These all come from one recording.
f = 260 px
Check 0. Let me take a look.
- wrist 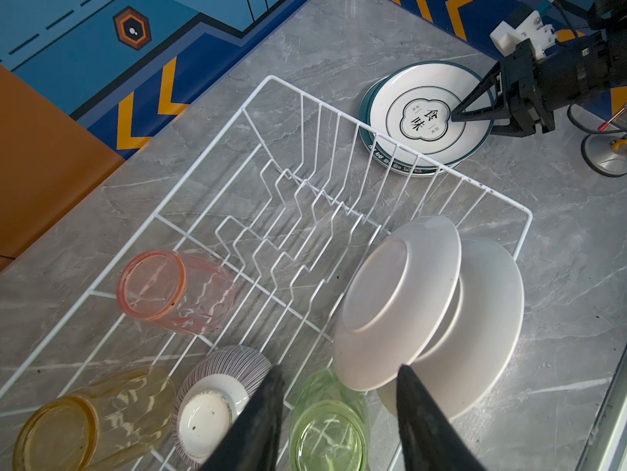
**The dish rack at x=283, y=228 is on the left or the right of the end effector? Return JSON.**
{"value": "left"}

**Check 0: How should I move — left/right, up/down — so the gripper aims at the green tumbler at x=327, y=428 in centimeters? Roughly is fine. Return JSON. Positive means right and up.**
{"right_cm": -1, "up_cm": -14}

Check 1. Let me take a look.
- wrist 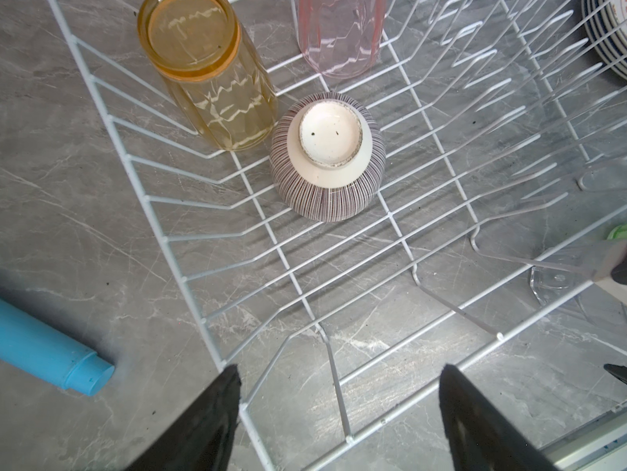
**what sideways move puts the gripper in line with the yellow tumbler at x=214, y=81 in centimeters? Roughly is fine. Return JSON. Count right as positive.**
{"right_cm": -8}

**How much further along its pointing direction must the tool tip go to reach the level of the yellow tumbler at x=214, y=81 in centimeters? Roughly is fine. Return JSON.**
{"value_cm": 14}

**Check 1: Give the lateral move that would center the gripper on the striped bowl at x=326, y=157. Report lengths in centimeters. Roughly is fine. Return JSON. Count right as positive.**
{"right_cm": -1}

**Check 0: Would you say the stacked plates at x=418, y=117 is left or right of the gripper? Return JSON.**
{"value": "right"}

